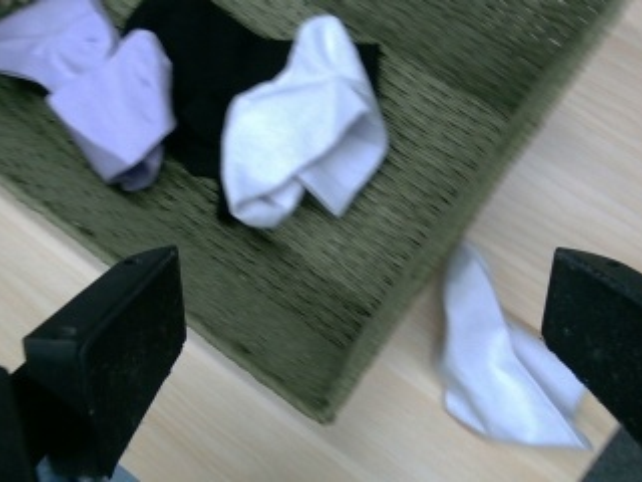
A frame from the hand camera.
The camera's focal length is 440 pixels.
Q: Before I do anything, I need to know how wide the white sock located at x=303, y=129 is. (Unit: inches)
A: 5.0 inches
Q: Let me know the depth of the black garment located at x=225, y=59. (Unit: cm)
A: 31.7 centimetres
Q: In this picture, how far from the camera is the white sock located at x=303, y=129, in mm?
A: 289 millimetres
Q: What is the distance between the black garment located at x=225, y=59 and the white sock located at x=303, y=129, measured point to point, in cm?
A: 8.7 centimetres
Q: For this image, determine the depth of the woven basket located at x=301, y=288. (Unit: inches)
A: 12.8 inches
